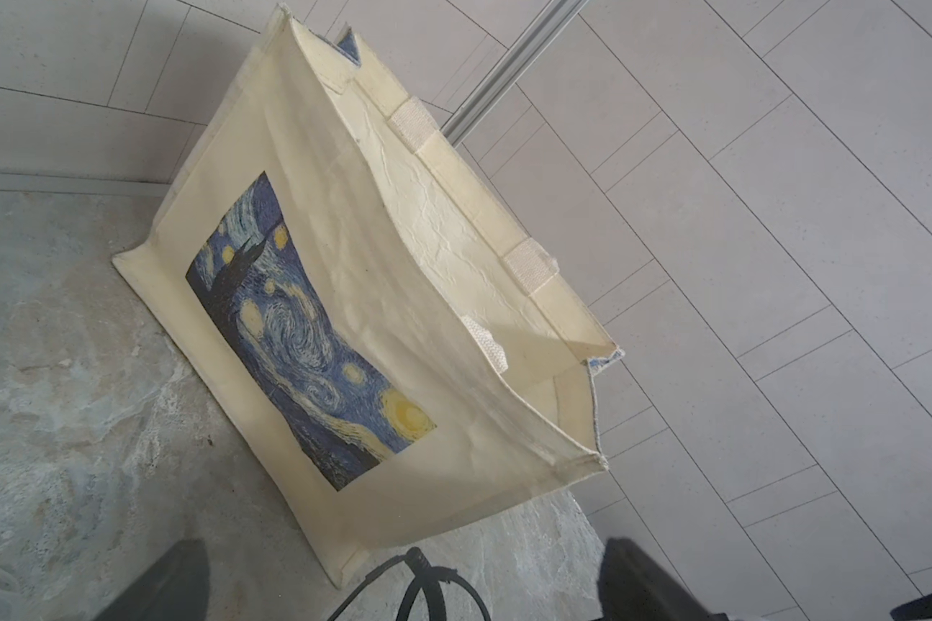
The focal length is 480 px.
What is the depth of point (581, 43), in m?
0.747
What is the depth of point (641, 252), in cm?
72.9
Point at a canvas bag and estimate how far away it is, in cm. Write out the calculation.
Position in the image: (386, 334)
Edges: (223, 100), (505, 508)
Size in the image = √((505 − 223)² + (508 − 100)²) = 496 px
True size ≈ 34.8 cm
Depth = focal length × true size ÷ size in the image = 480 × 34.8 ÷ 496 = 33.7 cm
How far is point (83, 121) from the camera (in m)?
0.465
